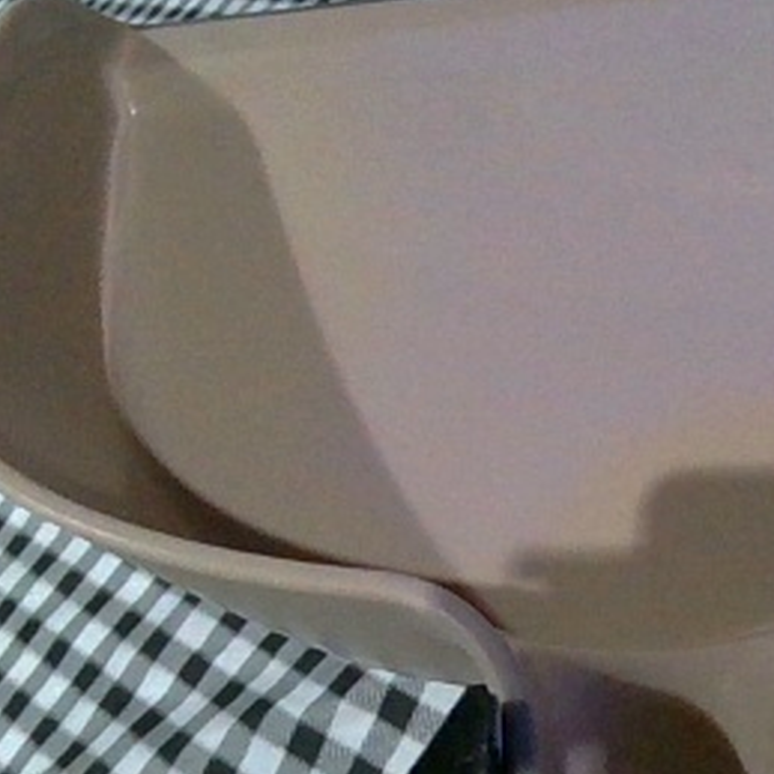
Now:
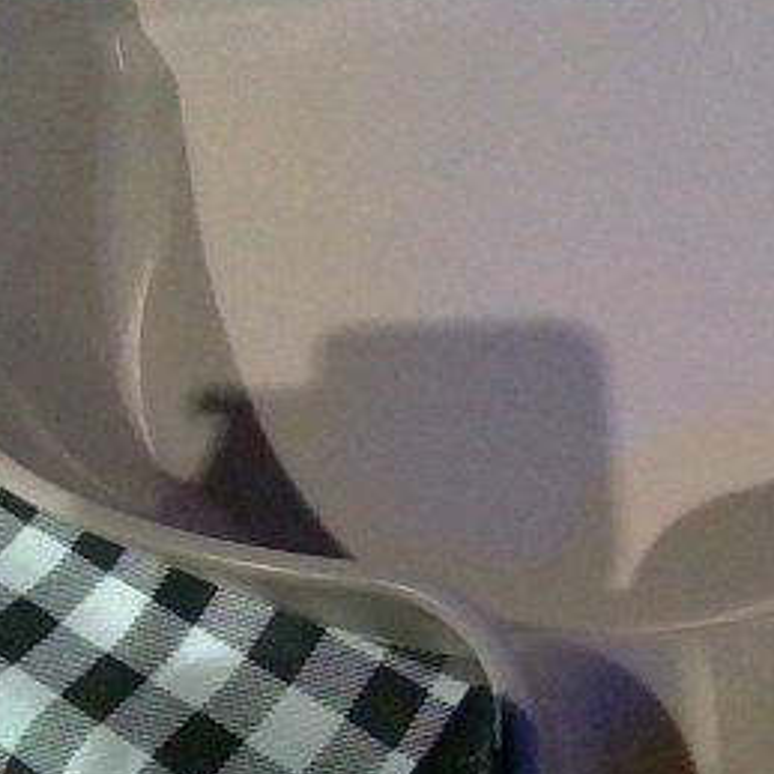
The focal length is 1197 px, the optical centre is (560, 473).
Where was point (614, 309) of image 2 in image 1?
out of view
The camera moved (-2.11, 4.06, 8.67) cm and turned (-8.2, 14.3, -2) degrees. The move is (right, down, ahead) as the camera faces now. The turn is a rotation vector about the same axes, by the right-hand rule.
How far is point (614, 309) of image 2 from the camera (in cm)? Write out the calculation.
Same point in image 1: out of view, so can't triangulate
Depth by eye ≈ 17.8 cm
